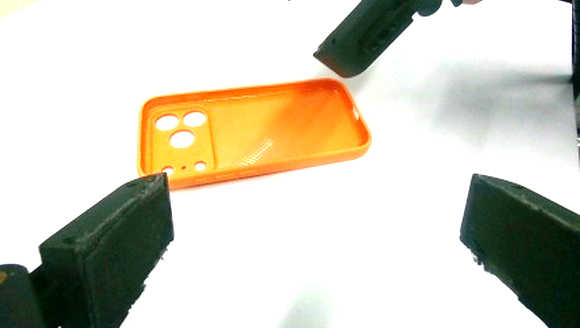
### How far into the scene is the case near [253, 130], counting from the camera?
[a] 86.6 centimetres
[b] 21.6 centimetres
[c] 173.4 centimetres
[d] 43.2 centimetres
b

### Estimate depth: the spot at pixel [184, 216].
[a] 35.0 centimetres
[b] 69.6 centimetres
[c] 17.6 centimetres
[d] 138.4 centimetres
c

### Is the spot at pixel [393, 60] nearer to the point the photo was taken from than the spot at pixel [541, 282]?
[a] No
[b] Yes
a

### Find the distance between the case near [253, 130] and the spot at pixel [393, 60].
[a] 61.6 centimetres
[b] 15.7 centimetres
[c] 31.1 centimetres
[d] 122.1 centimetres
b

